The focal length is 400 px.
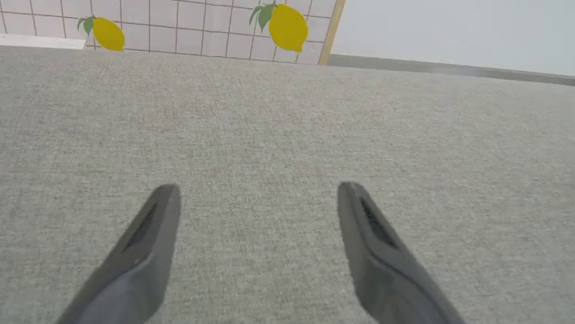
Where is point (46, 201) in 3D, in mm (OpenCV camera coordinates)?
(-93, 15, 144)

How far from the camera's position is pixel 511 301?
0.16 metres

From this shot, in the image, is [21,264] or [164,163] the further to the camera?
[164,163]

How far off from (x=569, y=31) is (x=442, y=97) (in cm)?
118.7

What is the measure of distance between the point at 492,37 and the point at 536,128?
100.4 centimetres

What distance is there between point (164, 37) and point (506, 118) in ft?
2.07

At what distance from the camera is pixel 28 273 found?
120 millimetres

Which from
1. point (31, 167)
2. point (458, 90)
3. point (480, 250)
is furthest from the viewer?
point (458, 90)

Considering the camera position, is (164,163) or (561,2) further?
(561,2)

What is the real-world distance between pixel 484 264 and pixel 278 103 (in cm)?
13.8

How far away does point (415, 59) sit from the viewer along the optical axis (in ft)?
3.75

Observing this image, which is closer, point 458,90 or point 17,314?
point 17,314

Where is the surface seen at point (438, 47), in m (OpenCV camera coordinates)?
(0.407, -0.311, 1.139)

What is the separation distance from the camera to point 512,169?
23.9cm

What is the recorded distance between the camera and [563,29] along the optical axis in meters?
1.21

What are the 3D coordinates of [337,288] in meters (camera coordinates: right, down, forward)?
(0.018, 0.045, 0.145)

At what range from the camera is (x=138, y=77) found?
0.23m

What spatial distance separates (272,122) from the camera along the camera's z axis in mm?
224

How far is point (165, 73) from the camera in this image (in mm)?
248

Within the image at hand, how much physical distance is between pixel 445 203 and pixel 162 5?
66.9 cm

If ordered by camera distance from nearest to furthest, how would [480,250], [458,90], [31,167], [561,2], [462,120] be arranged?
1. [31,167]
2. [480,250]
3. [462,120]
4. [458,90]
5. [561,2]

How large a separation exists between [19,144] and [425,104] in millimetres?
248

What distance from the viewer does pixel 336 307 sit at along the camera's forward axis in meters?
0.14
